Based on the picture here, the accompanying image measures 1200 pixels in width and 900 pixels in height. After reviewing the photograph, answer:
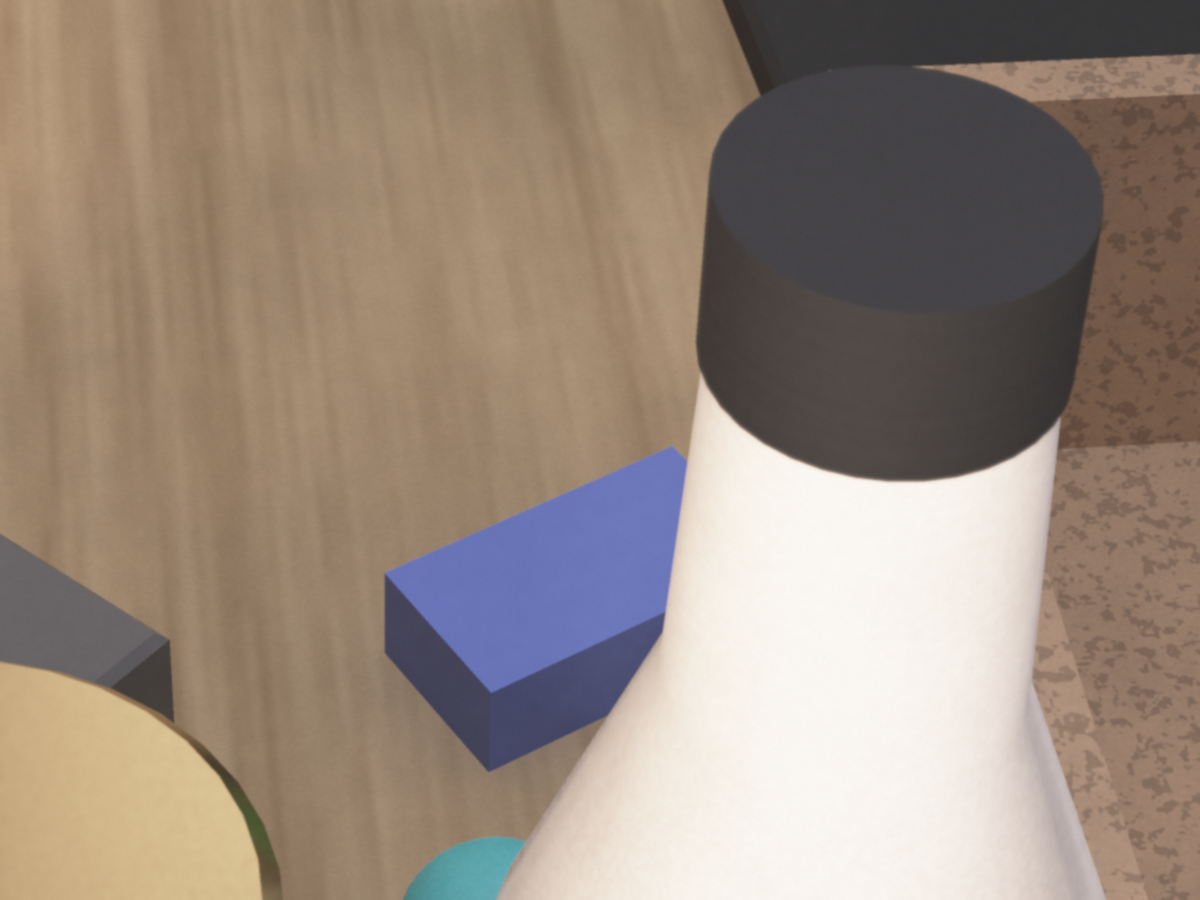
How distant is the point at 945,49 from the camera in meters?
0.656

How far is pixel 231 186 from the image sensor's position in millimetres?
637

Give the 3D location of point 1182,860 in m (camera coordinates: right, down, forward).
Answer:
(0.085, 0.060, 0.528)

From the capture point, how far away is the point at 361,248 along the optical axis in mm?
627

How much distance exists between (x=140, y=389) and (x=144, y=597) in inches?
1.91

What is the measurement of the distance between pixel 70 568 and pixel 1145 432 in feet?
0.575

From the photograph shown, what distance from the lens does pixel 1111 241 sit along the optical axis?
0.562 m

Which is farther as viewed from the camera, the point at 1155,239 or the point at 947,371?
the point at 1155,239

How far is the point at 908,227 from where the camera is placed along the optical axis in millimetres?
271

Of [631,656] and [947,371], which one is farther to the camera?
[631,656]

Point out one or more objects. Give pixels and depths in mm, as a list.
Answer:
- block (540, 611): 540 mm

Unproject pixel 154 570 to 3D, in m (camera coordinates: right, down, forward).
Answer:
(-0.070, 0.019, 0.567)

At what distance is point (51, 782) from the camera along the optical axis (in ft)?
1.105

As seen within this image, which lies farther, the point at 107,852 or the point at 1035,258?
the point at 107,852

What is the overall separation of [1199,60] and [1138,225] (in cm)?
2.8

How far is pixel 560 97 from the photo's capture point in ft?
2.167

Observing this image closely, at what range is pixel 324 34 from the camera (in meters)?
0.671

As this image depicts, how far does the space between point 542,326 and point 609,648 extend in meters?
0.092
